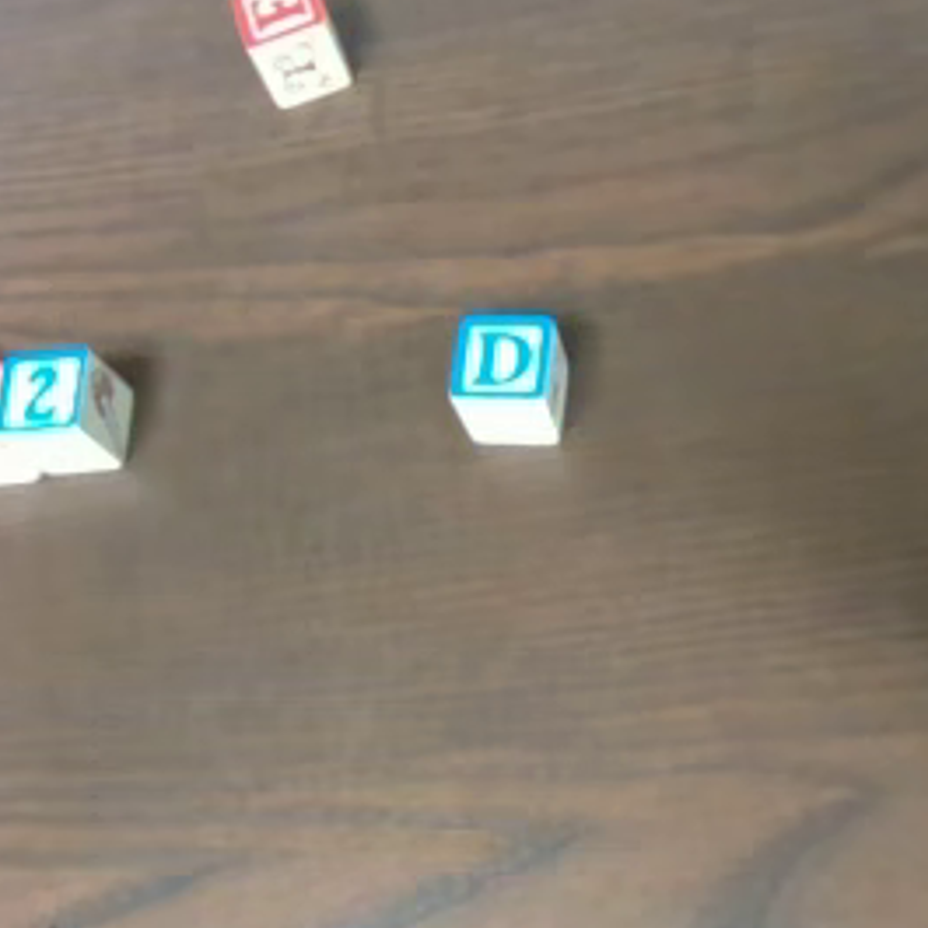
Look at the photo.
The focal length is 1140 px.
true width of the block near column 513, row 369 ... 3.5 cm
